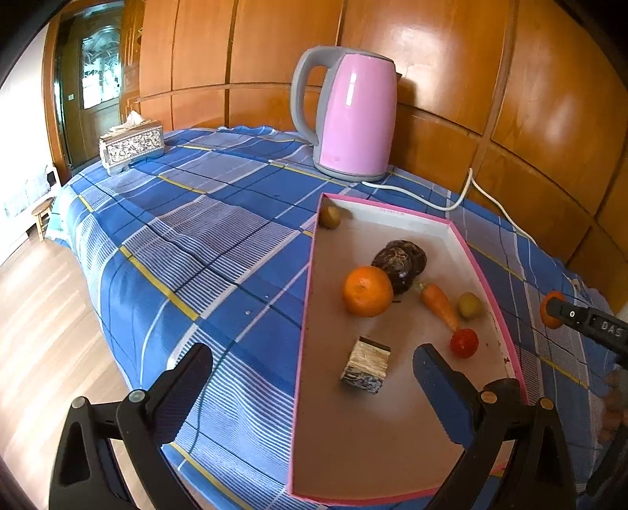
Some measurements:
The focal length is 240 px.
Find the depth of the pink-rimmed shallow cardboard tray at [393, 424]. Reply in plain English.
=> It's roughly 14 cm from the lens.
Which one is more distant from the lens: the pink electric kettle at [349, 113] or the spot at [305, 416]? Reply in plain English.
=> The pink electric kettle at [349, 113], it's more distant.
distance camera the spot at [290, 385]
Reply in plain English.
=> Looks like 15 cm.
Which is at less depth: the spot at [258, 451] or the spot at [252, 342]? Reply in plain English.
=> The nearer one is the spot at [258, 451].
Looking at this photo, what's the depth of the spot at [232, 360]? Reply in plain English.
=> Approximately 16 cm.
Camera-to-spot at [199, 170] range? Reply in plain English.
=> I'd estimate 40 cm.
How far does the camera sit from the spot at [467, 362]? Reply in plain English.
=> About 17 cm.
